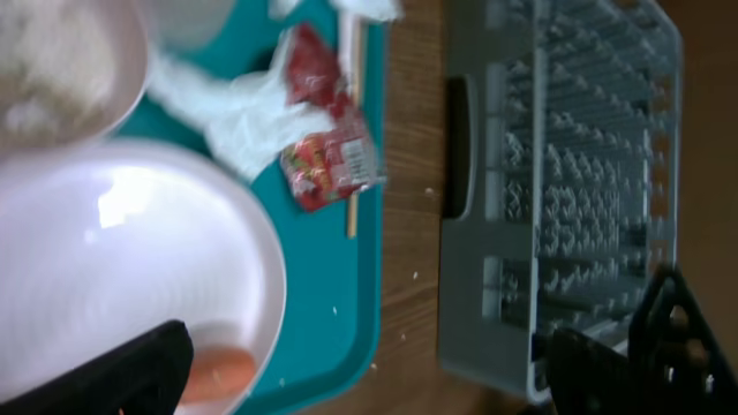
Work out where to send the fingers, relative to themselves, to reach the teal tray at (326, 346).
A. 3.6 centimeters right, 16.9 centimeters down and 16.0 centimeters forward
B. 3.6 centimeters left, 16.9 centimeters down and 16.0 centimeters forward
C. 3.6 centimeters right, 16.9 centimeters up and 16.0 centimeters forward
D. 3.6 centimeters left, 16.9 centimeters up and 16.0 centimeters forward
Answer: B
